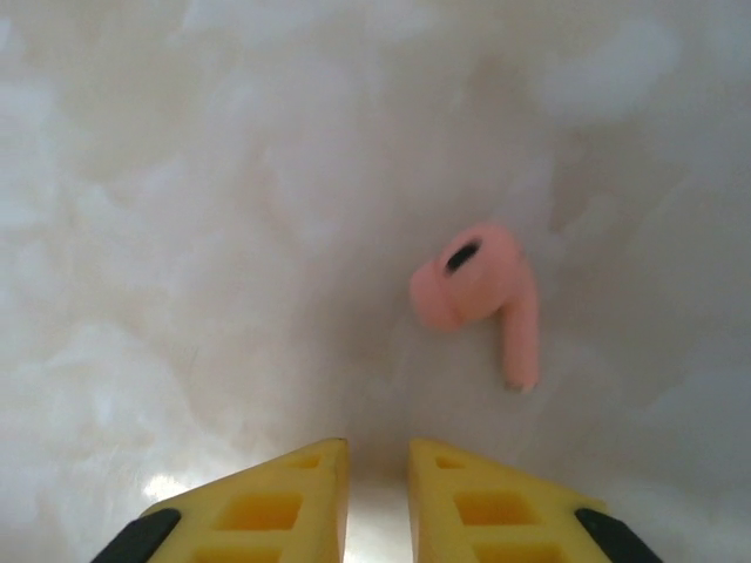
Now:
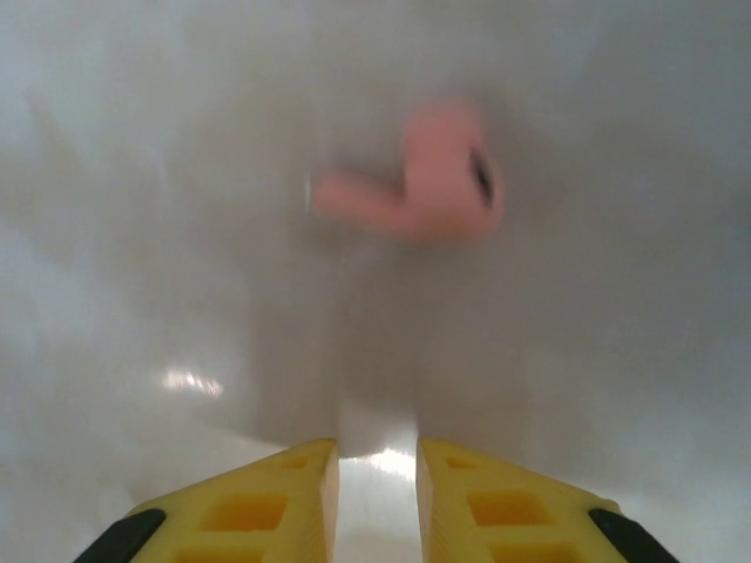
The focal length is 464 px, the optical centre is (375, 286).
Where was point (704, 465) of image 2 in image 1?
out of view
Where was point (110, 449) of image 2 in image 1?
out of view
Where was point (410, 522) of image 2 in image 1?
out of view
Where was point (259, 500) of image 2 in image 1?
on the gripper
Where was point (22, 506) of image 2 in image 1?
out of view
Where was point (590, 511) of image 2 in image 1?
on the gripper
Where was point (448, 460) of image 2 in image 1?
on the gripper
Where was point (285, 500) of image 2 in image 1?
on the gripper
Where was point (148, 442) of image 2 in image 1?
out of view
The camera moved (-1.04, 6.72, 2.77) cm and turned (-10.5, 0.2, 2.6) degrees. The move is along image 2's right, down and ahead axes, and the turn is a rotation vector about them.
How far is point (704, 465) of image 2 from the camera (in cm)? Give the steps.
Same point in image 1: out of view, so can't triangulate
Estimated depth: about 8.9 cm
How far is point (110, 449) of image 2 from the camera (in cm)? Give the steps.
Same point in image 1: out of view, so can't triangulate
Estimated depth: about 10.5 cm
